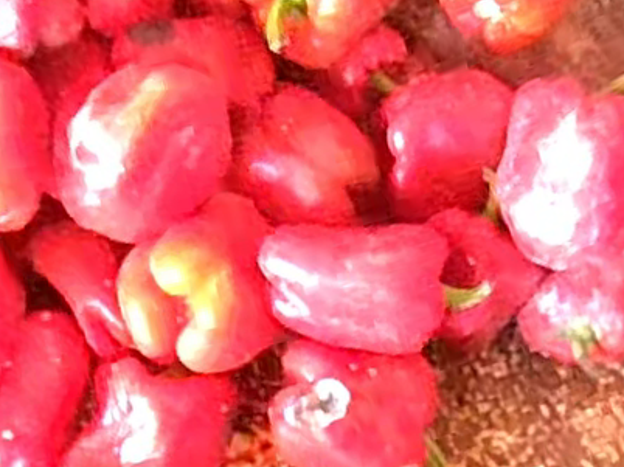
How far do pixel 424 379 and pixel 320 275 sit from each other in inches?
3.59

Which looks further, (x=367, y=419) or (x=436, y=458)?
(x=436, y=458)

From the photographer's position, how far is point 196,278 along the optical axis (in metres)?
0.586

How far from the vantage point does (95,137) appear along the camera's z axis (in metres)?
0.564

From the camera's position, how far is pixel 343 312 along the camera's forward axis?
58.9cm

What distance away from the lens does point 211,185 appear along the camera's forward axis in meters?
0.616

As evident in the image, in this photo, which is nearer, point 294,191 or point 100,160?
point 100,160

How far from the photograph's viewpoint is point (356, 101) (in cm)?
71.1

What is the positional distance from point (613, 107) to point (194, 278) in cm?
25.7

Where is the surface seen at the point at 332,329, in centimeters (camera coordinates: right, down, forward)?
(1.2, 5.7, 59.8)

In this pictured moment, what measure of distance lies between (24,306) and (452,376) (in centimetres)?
28.2

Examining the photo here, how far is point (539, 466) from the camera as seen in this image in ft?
2.186

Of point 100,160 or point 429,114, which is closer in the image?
point 100,160

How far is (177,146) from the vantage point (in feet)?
1.939

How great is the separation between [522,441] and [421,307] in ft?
0.495

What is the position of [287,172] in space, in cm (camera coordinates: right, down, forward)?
(-1.6, -3.9, 65.3)

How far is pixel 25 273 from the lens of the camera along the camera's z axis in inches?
24.57

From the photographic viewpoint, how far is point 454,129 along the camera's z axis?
655 millimetres

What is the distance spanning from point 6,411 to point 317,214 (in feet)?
0.723

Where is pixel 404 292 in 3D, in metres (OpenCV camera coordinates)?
(0.053, 0.034, 0.580)

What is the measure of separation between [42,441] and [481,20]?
0.403m
